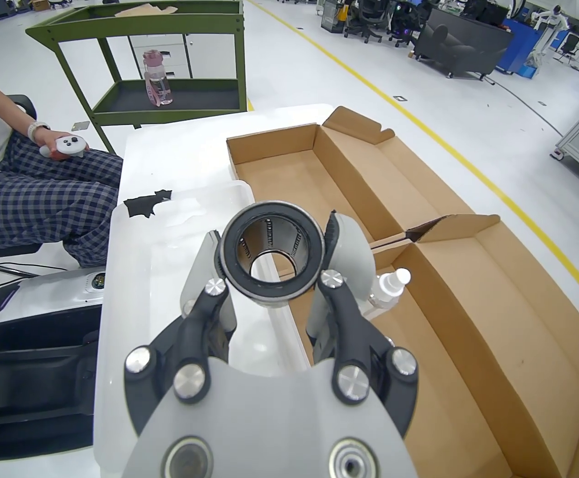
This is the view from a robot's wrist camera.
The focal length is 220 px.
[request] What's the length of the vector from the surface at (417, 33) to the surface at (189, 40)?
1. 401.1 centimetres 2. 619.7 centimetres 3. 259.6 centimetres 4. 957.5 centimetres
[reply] 1
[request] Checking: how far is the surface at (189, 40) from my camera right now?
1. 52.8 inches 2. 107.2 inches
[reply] 1
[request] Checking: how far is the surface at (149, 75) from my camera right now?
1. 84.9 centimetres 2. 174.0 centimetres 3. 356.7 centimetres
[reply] 1
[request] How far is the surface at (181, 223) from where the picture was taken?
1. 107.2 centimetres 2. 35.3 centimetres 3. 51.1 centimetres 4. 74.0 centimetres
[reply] 2
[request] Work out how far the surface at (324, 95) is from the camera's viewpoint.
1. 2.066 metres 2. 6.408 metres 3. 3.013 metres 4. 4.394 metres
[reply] 1
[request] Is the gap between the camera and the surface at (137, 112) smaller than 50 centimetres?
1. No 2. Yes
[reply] 1
